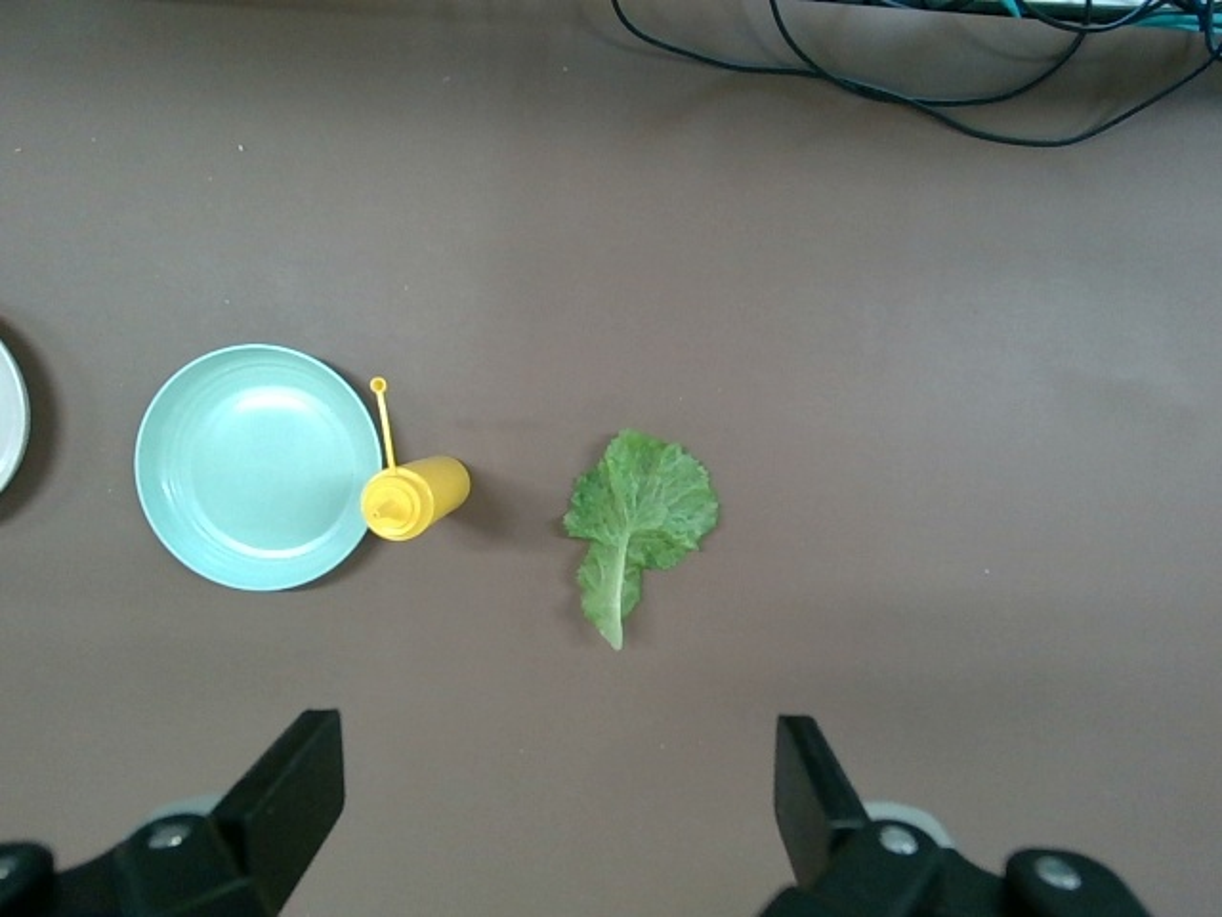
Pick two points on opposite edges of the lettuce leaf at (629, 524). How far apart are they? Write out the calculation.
Real size ≈ 14.1 cm
Edges: (580, 587), (687, 451)
Size in the image = √((687 − 580)² + (587 − 451)²) = 173 px
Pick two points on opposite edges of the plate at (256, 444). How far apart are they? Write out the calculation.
Real size ≈ 19.7 cm
Edges: (257, 344), (257, 589)
Size in the image = 589 − 344 = 245 px
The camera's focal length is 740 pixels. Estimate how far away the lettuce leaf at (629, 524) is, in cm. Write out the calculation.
Distance = focal length × real size / size in the image = 740 × 14.1 / 173 = 60.3 cm
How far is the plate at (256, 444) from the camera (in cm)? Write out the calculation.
Distance = focal length × real size / size in the image = 740 × 19.7 / 245 = 59.5 cm
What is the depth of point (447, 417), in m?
0.610
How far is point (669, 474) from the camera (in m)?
0.605
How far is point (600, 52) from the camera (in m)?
0.594
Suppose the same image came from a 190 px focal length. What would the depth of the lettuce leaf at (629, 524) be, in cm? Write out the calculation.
Distance = focal length × real size / size in the image = 190 × 14.1 / 173 = 15.5 cm
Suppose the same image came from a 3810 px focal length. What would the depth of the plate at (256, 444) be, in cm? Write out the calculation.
Distance = focal length × real size / size in the image = 3810 × 19.7 / 245 = 306.4 cm
